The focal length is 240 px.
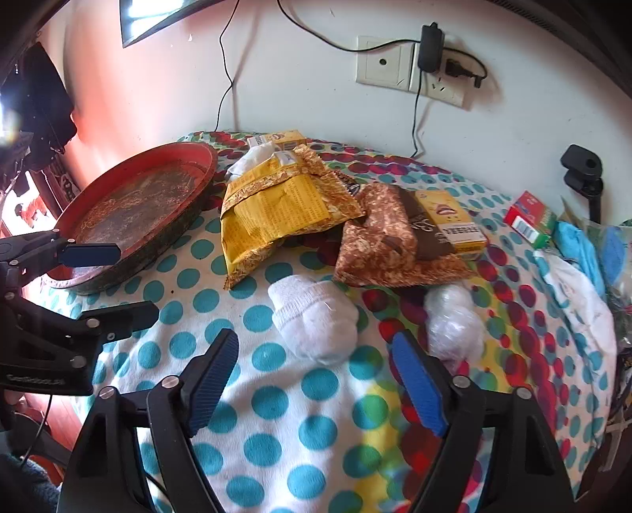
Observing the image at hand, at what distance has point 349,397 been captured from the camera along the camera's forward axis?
0.468ft

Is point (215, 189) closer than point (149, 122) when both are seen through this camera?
Yes

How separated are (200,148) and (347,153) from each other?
0.242 m

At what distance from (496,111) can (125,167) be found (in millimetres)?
656

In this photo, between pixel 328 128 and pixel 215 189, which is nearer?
pixel 215 189

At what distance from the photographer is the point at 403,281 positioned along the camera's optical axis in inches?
6.03

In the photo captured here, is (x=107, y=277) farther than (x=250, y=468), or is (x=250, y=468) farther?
(x=107, y=277)

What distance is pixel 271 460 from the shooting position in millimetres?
114

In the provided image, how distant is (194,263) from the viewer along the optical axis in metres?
0.216

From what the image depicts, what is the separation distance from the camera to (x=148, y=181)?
33.6 cm

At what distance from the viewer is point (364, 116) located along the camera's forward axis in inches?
13.58

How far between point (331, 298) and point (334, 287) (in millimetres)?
10

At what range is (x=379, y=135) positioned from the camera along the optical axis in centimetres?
36.2

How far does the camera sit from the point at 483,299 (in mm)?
189

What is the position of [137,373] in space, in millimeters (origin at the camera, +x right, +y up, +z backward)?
(-144, -86, -144)

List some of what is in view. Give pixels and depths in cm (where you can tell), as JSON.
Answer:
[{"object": "rolled white sock", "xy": [312, 320], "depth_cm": 14.3}, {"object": "yellow box", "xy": [450, 221], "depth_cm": 21.2}, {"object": "crumpled clear plastic wad", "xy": [454, 324]}, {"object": "wall socket", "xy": [411, 67]}, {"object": "red box", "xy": [529, 219]}, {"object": "brown snack bag", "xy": [391, 237], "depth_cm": 15.6}]

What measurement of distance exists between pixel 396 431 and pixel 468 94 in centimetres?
42.0

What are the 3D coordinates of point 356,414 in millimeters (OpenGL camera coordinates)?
(26, -94, -134)
